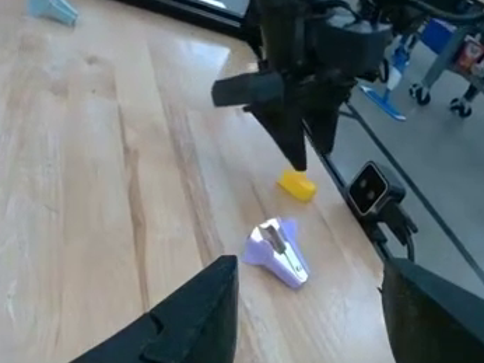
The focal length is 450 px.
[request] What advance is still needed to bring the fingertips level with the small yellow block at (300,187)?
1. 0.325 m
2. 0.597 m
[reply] 1.
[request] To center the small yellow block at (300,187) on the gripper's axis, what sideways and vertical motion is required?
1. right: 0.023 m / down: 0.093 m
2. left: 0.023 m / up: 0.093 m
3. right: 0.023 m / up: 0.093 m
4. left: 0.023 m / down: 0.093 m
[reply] 1.
